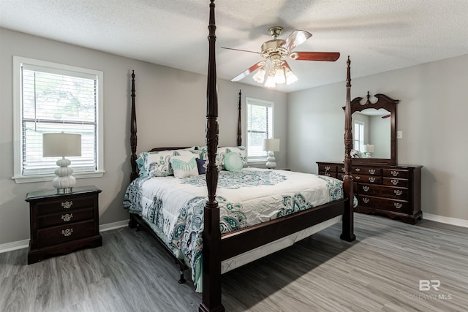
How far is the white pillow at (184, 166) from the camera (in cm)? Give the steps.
Edges: (171, 167), (196, 163)
Physical size ≈ 35.2 cm
Size in the image = √((196 − 171)² + (167 − 163)²) = 25 px
Focal length ≈ 230 px
Depth = focal length × physical size ÷ size in the image = 230 × 35.2 ÷ 25 = 323.8 cm
